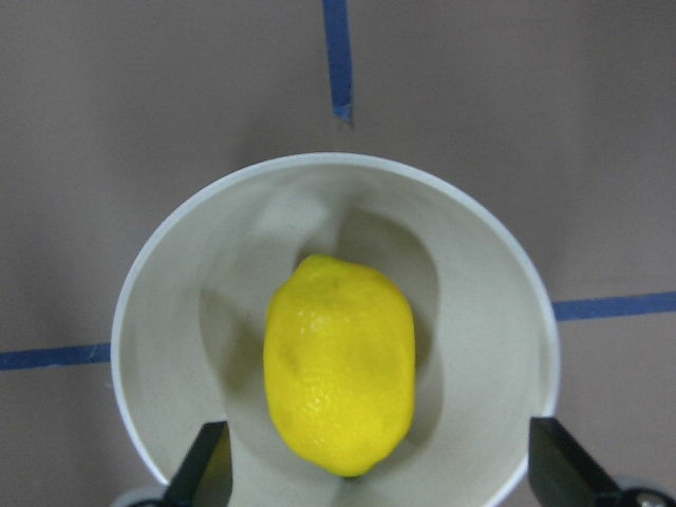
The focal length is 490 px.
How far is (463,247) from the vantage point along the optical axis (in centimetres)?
19.0

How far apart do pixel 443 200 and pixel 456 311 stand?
71mm

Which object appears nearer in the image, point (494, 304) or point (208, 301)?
point (494, 304)

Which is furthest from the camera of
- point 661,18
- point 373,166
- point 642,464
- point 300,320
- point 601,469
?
point 642,464

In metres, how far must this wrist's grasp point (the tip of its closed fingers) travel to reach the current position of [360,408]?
0.01

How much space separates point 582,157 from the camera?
0.696ft

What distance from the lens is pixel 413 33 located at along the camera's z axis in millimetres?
204

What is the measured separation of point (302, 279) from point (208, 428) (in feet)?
0.21

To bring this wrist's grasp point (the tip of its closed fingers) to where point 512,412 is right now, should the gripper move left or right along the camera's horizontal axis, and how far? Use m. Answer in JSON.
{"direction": "right", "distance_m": 0.051}

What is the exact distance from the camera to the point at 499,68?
0.20m

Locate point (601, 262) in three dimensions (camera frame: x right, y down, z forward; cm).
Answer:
(11.8, 0.4, 22.2)

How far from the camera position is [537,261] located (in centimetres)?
22.4

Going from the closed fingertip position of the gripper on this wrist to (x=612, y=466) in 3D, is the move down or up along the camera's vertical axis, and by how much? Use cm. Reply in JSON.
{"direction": "down", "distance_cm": 5.0}

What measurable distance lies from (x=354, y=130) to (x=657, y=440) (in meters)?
0.21

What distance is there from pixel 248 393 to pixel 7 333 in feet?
0.43

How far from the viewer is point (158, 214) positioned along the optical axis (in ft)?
0.75

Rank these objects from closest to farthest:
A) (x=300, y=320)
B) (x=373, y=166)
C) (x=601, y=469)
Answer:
(x=601, y=469)
(x=373, y=166)
(x=300, y=320)

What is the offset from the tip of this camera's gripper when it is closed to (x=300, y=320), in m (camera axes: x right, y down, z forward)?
(-0.026, -0.034, 0.015)

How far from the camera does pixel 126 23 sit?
0.21m

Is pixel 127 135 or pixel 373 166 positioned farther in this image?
pixel 127 135

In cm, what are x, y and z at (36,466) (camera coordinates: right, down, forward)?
(-16.5, 11.6, 26.5)

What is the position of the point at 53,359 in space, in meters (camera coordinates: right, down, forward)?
(-0.146, 0.054, 0.249)

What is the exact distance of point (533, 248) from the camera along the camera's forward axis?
0.22 m

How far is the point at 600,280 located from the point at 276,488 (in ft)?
0.56

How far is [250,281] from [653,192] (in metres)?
0.18

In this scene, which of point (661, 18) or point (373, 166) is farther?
point (661, 18)

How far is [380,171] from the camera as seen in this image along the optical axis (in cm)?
15.0
